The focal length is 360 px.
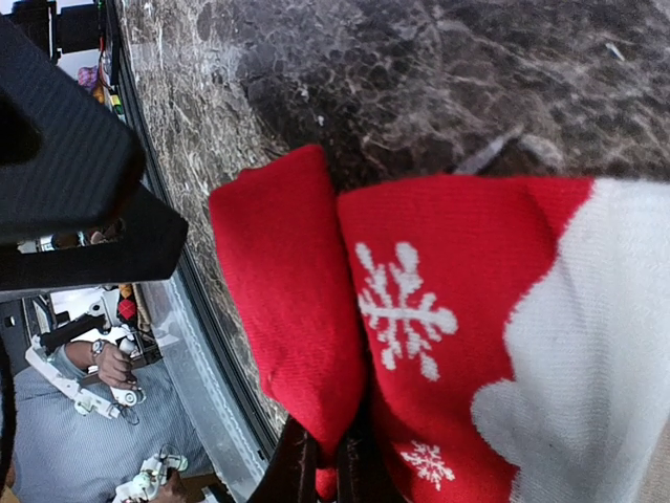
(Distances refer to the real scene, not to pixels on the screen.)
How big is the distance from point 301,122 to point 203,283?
144mm

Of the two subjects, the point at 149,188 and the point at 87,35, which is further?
the point at 87,35

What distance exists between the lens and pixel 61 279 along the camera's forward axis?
2.61 inches

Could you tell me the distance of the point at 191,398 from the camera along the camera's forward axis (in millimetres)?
432

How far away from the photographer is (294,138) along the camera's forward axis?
0.293ft

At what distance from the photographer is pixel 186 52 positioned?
13.8 centimetres

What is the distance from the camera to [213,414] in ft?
1.023

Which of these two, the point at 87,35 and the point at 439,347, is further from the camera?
the point at 87,35

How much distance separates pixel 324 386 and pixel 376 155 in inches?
1.86

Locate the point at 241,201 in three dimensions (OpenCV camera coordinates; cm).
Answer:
(-1.9, -1.0, 7.2)

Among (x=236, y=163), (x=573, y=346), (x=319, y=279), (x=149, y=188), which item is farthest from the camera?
(x=149, y=188)

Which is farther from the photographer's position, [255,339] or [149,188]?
[149,188]

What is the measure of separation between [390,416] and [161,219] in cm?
6.8

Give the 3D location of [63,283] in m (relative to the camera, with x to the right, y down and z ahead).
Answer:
(-0.062, 0.007, 0.066)

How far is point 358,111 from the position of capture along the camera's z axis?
0.069 metres

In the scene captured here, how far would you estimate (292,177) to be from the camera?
6.9 cm

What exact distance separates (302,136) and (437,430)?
2.91 inches

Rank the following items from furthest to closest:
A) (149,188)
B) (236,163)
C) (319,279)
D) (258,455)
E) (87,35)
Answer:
1. (87,35)
2. (149,188)
3. (258,455)
4. (236,163)
5. (319,279)

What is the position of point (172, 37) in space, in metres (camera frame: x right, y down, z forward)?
(-0.083, -0.110, 0.149)

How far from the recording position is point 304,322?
0.071m

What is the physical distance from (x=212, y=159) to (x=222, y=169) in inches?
0.45

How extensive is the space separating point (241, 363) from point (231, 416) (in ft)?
0.278

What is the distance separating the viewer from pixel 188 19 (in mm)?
128
